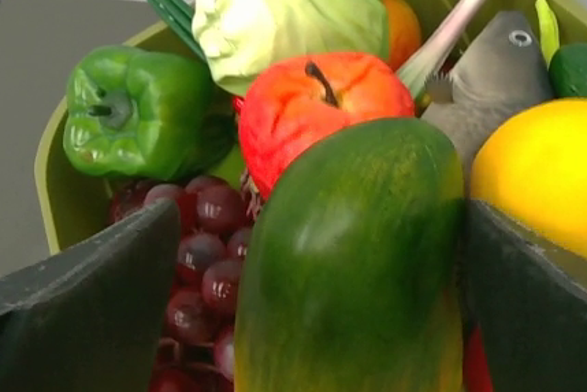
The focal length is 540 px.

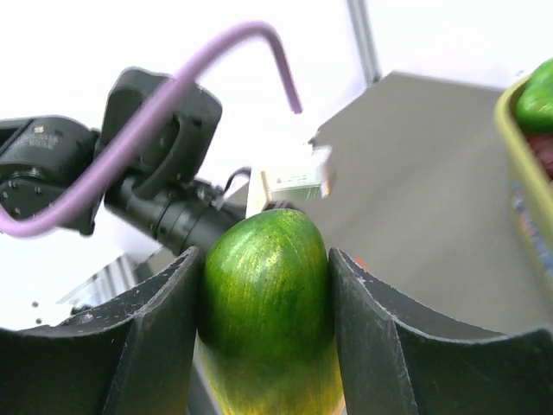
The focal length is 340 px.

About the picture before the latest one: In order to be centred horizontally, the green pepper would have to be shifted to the right.
